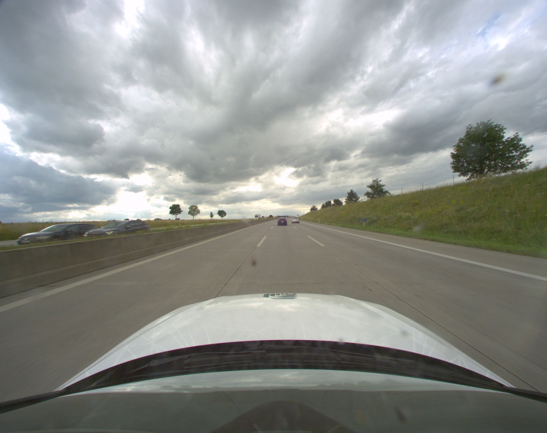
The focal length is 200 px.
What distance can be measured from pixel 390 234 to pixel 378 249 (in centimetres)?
831

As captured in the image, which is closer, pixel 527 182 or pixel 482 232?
pixel 482 232

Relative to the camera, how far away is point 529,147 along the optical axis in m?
23.1

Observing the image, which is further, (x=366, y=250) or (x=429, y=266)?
(x=366, y=250)

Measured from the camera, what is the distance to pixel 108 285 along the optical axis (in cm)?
470

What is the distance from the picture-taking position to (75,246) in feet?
18.9

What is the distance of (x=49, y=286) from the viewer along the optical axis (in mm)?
4750

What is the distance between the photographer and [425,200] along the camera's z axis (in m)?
25.2

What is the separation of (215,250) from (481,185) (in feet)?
85.1

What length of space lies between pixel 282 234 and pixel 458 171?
2640 centimetres

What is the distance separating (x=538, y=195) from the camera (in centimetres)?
1288

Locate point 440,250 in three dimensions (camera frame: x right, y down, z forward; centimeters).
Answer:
(698, 146, 872)

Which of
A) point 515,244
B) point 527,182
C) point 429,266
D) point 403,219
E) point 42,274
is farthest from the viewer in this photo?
point 403,219

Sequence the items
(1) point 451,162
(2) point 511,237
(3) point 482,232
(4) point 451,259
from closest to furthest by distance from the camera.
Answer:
(4) point 451,259 → (2) point 511,237 → (3) point 482,232 → (1) point 451,162

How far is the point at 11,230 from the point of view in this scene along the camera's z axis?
21.6m

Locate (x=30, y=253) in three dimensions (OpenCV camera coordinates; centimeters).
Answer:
(-569, 87, 471)

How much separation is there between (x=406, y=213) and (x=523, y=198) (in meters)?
9.63

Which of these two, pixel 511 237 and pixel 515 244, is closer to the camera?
pixel 515 244

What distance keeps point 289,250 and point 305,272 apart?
3559mm

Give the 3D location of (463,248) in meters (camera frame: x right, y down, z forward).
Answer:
(8.24, 1.44, 9.06)

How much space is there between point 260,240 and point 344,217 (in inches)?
1443

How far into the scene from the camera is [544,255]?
23.1ft

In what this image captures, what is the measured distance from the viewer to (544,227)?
10.2 m
